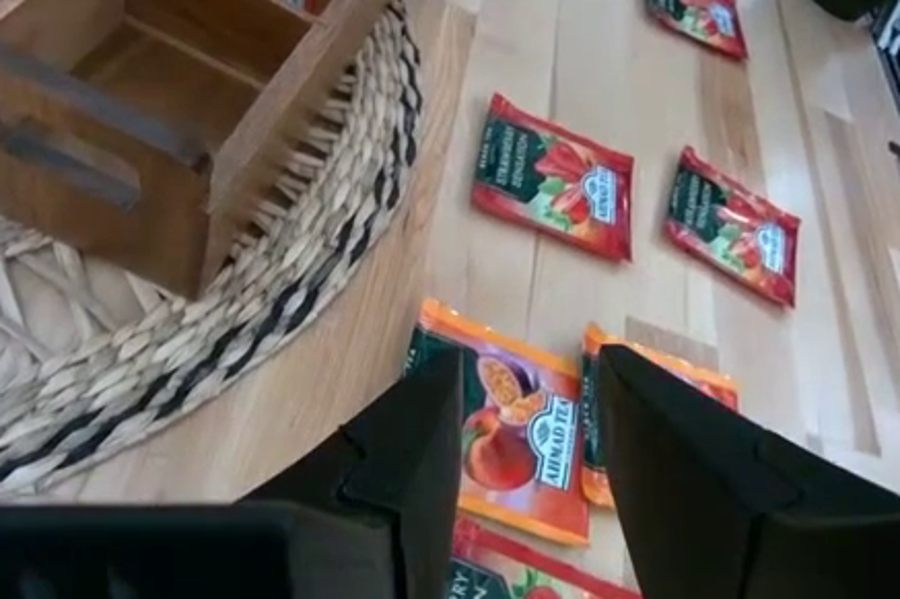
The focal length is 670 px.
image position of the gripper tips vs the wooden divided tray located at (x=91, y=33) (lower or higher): lower
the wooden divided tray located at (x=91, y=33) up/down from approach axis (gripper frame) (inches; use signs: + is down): -2.1
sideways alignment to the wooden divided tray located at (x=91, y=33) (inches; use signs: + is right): -5.2
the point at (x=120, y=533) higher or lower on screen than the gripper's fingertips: lower
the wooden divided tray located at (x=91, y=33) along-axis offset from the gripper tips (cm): 12.7
